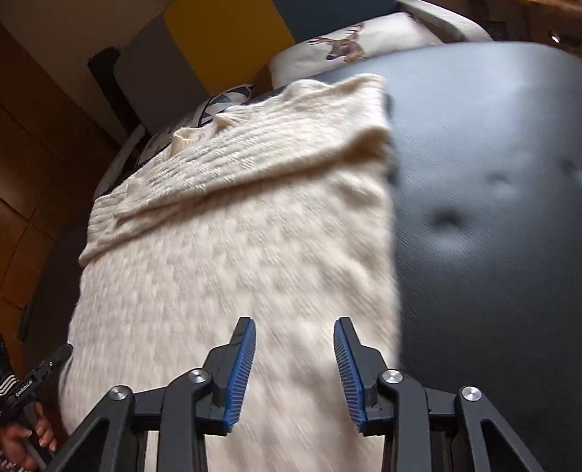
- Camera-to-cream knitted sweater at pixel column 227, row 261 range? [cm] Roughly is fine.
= 21
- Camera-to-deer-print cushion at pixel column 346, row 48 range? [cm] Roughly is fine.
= 57
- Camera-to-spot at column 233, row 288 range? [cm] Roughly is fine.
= 19
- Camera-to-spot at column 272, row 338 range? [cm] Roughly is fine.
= 16
